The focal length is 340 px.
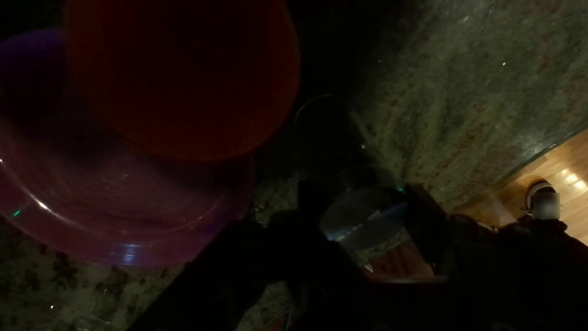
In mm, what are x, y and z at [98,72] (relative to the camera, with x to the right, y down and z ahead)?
(-69, -33, 117)

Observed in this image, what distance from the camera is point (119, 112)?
12.4 cm

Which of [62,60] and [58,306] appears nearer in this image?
[62,60]

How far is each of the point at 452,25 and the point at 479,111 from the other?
69 mm

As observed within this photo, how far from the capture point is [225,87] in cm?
13.7

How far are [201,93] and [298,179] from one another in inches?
5.89

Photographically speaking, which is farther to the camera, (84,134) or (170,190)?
(170,190)

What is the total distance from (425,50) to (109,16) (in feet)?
0.599

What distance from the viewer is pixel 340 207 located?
144mm

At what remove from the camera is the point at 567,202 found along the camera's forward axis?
1.576 m

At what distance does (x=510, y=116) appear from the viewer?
0.816ft

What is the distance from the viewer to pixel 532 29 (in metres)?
0.214

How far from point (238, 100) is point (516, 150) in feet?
0.773

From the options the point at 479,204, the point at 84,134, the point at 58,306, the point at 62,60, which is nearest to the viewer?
the point at 62,60

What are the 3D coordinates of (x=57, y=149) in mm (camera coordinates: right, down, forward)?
(-173, -13, 244)

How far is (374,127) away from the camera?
25.0 centimetres

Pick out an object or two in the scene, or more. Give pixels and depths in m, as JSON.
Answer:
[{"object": "wooden floor", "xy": [570, 161], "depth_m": 1.445}, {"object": "jar", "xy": [362, 219], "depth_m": 0.151}, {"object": "purple-pink plate", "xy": [133, 234], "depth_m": 0.284}, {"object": "countertop", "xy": [482, 92], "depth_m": 0.237}]

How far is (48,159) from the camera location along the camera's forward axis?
0.808 feet
